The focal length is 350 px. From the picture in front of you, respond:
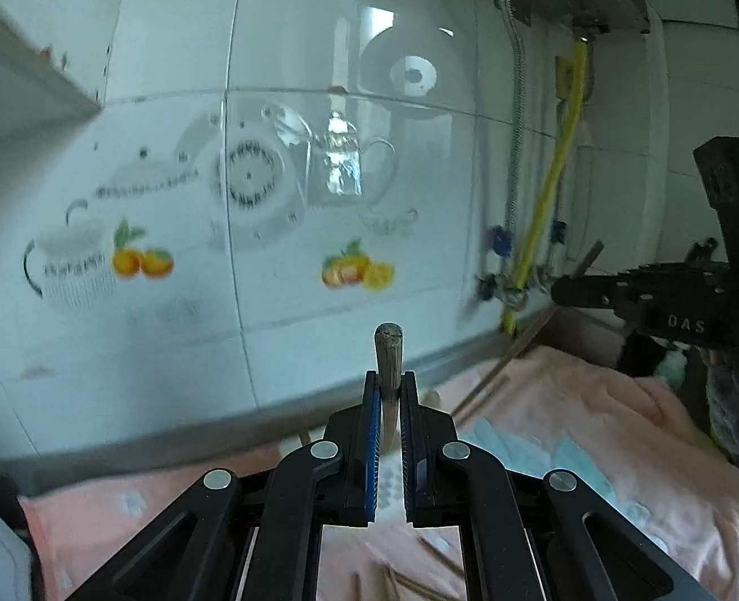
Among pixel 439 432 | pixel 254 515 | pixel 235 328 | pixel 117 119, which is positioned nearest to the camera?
pixel 254 515

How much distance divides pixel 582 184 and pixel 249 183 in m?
0.63

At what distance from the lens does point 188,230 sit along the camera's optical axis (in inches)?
11.61

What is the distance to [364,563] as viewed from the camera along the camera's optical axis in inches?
12.15

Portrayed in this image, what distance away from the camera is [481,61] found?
389mm

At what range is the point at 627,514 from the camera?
0.31 meters

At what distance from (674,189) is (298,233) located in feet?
2.75

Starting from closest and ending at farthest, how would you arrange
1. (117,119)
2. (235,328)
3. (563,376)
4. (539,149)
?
(117,119)
(235,328)
(539,149)
(563,376)

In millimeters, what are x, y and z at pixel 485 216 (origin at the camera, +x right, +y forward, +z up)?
(174, 492, 127)

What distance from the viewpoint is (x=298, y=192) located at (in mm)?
341

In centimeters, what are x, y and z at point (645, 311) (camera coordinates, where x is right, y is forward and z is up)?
(13.3, 12.9, -0.6)

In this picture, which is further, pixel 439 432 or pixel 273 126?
pixel 273 126

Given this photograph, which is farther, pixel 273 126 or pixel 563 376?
pixel 563 376

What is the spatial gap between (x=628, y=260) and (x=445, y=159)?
17.17 inches

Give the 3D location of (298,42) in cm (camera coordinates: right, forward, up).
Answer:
(-7.7, 27.6, 26.1)

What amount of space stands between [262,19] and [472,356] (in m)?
0.55

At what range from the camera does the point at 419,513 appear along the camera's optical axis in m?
0.07

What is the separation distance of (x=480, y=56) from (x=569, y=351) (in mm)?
620

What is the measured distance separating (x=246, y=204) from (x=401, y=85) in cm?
22.5

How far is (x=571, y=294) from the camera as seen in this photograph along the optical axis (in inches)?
7.41

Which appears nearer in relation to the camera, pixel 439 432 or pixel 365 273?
pixel 439 432

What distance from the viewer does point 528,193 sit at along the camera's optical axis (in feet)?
1.73

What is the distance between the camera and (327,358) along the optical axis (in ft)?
1.42
